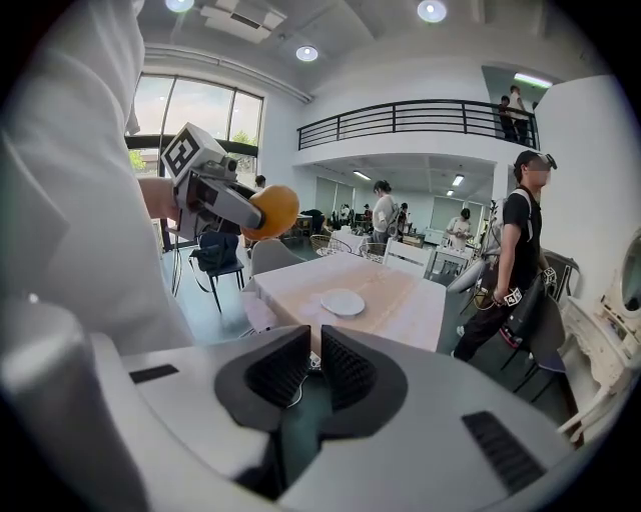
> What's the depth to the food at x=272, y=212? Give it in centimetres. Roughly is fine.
The camera is 18 cm from the food at x=272, y=212.
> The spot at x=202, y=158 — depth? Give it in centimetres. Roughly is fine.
Close to 15 cm.
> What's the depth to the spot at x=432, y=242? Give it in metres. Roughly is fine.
Depth: 5.44 m.
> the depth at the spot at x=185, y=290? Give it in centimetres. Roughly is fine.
Estimated at 164 cm.
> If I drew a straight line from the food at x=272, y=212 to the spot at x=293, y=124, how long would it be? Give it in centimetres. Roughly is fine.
Just about 579 cm.
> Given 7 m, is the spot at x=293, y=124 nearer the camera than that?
yes
